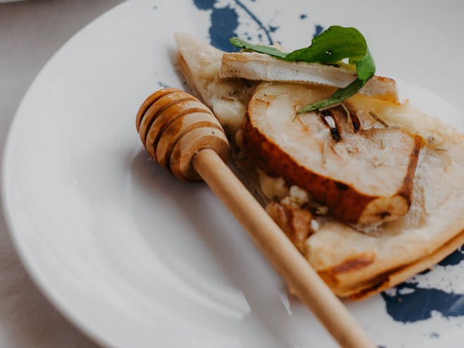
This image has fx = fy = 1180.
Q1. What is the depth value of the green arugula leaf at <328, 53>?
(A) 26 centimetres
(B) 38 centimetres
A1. B

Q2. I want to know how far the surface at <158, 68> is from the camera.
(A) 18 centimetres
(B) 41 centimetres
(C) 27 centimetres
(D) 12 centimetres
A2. B

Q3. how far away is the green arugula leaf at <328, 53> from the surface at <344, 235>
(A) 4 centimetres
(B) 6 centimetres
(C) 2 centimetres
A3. B

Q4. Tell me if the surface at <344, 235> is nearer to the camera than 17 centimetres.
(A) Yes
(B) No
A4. B

